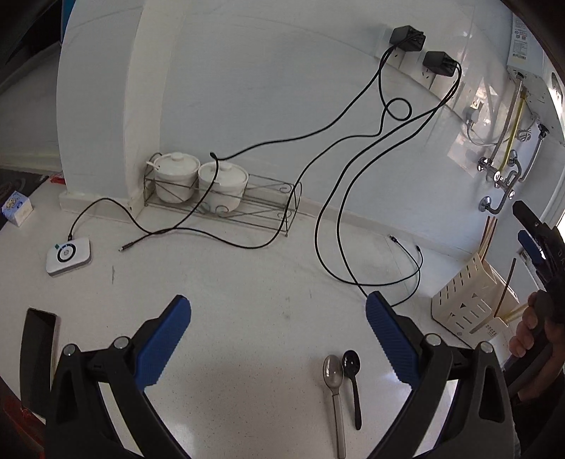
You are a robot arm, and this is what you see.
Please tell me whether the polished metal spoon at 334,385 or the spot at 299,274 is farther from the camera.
The spot at 299,274 is the farther one.

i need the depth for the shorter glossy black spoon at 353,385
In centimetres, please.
It's 24.2 centimeters away.

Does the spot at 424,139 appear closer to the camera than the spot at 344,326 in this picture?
nope

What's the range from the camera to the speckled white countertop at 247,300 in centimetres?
31.5 centimeters or so.

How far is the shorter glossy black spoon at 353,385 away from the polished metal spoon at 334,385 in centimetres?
Roughly 3.2 centimeters in a straight line.

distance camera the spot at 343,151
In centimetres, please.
The camera is 42.9 centimeters from the spot at 343,151.

